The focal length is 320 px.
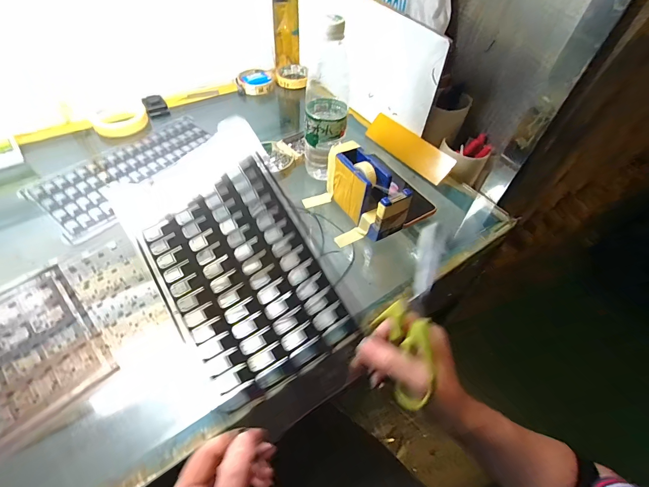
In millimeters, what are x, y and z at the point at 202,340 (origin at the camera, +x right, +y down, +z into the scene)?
(-114, 90, 296)

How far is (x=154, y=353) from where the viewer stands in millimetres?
334

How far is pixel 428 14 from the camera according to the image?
564 millimetres

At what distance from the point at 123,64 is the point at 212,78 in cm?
18.8

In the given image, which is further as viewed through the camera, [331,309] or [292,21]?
[292,21]

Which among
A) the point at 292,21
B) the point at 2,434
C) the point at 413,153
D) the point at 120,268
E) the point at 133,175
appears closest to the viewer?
the point at 2,434

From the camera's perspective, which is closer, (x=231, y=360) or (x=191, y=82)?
(x=231, y=360)

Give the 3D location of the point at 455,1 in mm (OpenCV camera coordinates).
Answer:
(243, -446, 590)

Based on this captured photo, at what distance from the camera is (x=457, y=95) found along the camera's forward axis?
65.5 cm

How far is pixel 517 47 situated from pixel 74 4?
809 mm

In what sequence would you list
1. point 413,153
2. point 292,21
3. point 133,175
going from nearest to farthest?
point 133,175 → point 413,153 → point 292,21

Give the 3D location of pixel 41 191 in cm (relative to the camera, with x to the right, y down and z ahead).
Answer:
(-43.4, -7.9, 48.8)

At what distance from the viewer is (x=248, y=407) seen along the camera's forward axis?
273 mm

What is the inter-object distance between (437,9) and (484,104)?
0.602ft

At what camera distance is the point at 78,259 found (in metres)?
0.41

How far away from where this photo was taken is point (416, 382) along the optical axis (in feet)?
0.90

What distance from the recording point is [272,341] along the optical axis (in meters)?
0.30

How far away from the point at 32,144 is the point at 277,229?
22.79 inches

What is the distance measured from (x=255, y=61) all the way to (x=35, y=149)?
1.637 feet

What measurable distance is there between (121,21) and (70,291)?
2.002 feet

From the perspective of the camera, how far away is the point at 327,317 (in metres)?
0.31

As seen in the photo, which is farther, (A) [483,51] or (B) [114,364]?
(A) [483,51]

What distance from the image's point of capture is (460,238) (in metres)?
0.59
